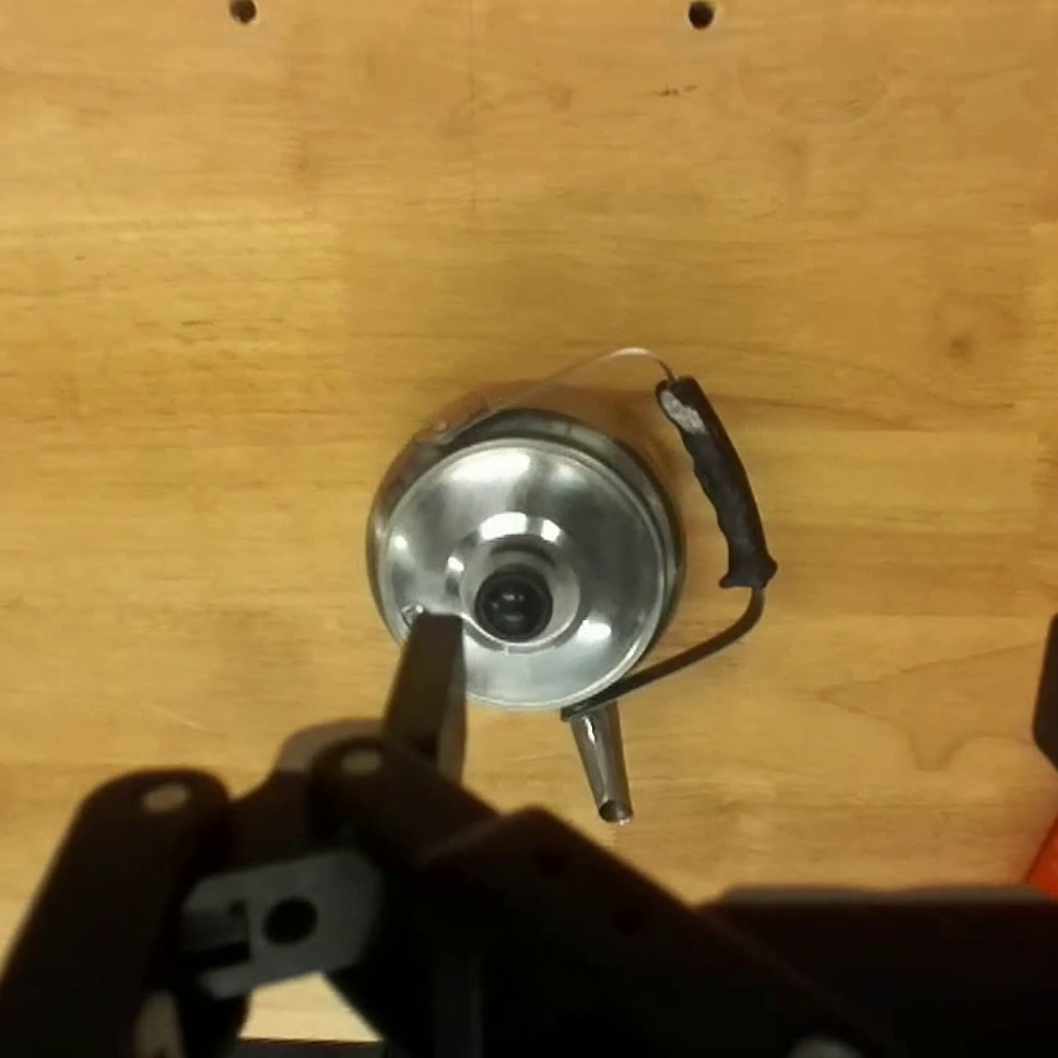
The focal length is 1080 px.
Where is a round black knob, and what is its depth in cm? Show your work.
Location: (515, 592)
Edge pixels: (473, 603), (551, 603)
Size in pixels = 551 - 473 = 78 px
Real size ≈ 2.4 cm
Distance = focal length × real size / size in pixels = 1080 × 2.4 / 78 = 33.2 cm
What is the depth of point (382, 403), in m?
0.417
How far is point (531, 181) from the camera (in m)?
0.390
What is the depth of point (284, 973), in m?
0.113
